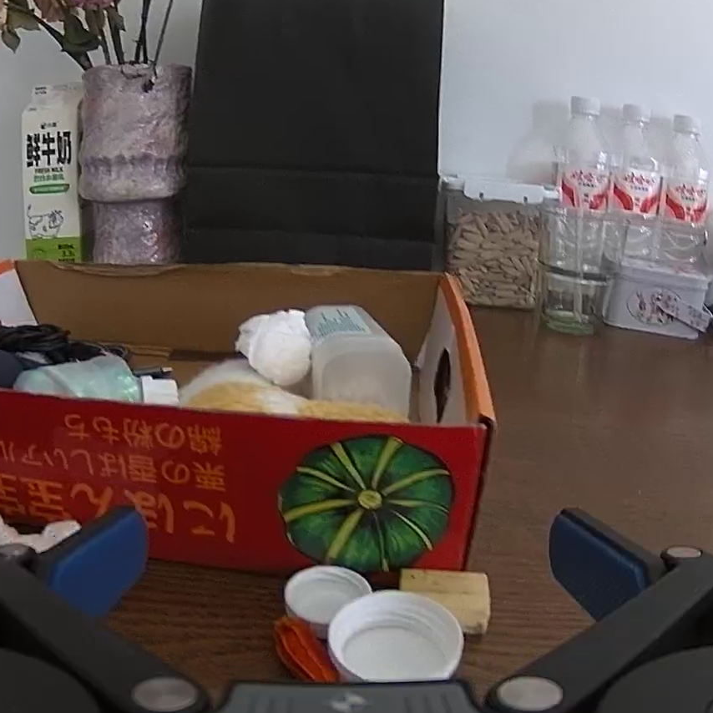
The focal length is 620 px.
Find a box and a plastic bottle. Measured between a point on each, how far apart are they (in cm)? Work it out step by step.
Box: pixel (203, 476), depth ≈ 20.6 cm
Plastic bottle: pixel (360, 362), depth ≈ 27.4 cm
Difference in the image plane ≈ 6.7 cm
Depth difference = 27.4 − 20.6 = 6.8 cm
Straight-line distance = √(difference in the image plane² + depth difference²) = √(6.7² + 6.8²) = 9.5 cm
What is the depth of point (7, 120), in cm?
71.1
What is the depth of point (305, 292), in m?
0.413
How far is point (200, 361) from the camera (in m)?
0.427
